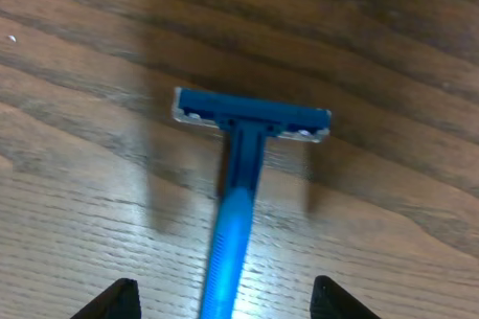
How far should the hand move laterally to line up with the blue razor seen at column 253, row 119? right 1.1 centimetres
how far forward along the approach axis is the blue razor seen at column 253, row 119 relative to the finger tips 1.6 centimetres
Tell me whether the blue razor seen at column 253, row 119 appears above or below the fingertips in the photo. above
